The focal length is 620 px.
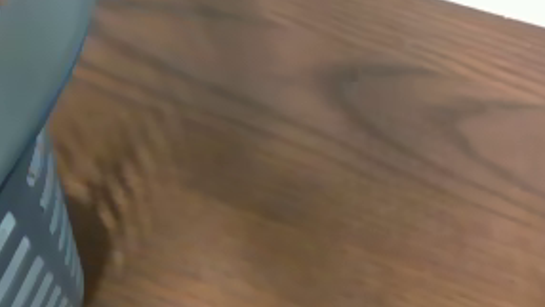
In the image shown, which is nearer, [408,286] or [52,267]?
[52,267]

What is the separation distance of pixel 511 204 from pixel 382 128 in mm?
100

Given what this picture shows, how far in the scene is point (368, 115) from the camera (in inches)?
17.77

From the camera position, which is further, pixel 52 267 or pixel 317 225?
pixel 317 225

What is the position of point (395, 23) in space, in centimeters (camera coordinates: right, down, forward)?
(9.1, -9.6, 48.9)

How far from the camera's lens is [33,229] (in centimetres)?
22.0

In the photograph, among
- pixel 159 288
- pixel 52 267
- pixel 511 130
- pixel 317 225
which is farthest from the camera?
pixel 511 130

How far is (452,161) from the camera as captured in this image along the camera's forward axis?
442mm

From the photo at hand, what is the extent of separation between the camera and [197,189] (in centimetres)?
41.3

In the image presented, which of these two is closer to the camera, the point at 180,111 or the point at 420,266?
the point at 420,266

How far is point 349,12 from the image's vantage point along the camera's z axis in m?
0.490

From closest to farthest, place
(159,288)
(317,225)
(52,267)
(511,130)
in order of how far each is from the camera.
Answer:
(52,267), (159,288), (317,225), (511,130)

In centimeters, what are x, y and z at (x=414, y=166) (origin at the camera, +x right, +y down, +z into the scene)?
(9.6, 1.0, 43.7)

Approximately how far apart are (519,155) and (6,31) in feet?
1.265

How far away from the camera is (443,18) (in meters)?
0.496

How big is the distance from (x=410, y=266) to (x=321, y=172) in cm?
8.5

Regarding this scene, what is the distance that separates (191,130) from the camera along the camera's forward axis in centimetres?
43.2

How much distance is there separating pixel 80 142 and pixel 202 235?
0.108 meters

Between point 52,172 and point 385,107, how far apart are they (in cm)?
28.0

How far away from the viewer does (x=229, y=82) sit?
451 mm

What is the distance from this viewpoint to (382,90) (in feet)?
1.514

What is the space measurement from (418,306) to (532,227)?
0.322ft

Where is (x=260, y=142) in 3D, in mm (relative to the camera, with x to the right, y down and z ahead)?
(-10, -7, 433)
